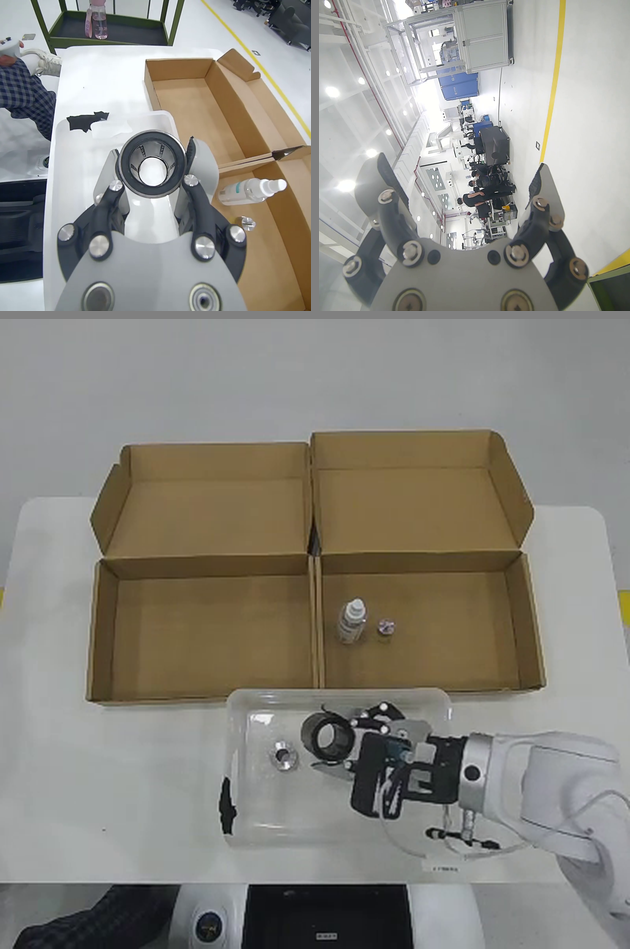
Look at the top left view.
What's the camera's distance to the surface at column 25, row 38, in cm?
128.5 cm.
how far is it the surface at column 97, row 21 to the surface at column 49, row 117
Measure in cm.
63.1 cm.
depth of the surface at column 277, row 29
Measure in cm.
254.4 cm.
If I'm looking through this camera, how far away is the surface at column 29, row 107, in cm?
47.4 cm.
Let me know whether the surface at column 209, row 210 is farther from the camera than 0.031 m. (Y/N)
Y.
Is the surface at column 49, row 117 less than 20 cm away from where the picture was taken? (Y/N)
N.
